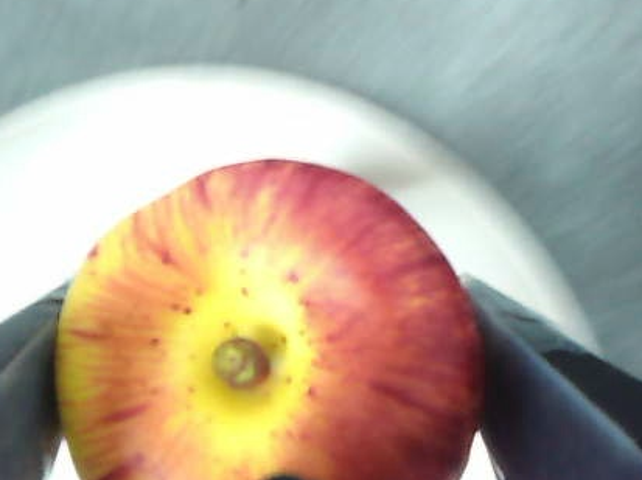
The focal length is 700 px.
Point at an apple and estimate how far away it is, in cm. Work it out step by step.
Pixel: (269, 325)
Edges: (56, 347), (481, 347)
Apparent size = 481 - 56 = 425 px
Physical size ~ 6.2 cm
Distance from the camera = focal length * physical size / apparent size = 700 * 6.2 / 425 = 10.2 cm
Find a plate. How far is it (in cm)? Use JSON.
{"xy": [3, 218], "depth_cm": 21.1}
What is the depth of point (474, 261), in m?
0.175
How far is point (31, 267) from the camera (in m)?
0.207
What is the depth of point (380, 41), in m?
0.213
